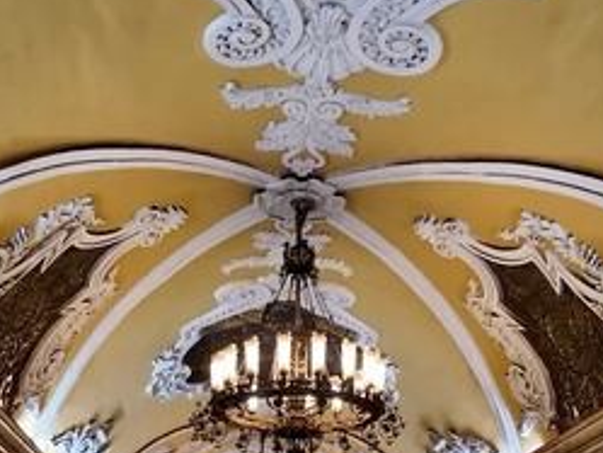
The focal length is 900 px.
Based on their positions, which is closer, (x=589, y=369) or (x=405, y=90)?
(x=405, y=90)

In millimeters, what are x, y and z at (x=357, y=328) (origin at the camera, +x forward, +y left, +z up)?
(10189, -626, -1152)

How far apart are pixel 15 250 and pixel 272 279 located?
129 inches

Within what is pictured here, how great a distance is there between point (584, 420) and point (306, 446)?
2.56m

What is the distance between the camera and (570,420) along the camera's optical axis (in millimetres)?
8459

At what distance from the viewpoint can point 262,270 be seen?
9.13 metres

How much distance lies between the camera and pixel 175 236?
8062 mm

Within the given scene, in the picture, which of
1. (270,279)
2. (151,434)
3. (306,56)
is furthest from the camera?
(151,434)

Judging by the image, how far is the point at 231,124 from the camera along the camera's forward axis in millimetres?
6260

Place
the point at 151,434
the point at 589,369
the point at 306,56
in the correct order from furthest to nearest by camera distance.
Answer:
1. the point at 151,434
2. the point at 589,369
3. the point at 306,56

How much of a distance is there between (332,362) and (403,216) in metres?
1.68

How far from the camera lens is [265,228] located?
26.6 ft

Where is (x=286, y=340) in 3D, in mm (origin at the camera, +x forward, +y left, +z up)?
(6447, 107, -817)

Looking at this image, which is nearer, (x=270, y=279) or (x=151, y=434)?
(x=270, y=279)

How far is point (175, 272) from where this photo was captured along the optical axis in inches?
342

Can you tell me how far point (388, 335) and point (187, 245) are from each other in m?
2.94

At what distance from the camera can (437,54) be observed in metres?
5.40

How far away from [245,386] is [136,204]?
182 centimetres

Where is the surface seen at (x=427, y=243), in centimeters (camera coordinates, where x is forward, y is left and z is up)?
(803, -112, -15)

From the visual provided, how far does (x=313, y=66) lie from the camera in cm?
562

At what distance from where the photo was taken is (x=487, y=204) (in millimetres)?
7043

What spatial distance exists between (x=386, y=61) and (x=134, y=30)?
1529 millimetres

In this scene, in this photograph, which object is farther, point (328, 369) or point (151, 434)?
point (151, 434)
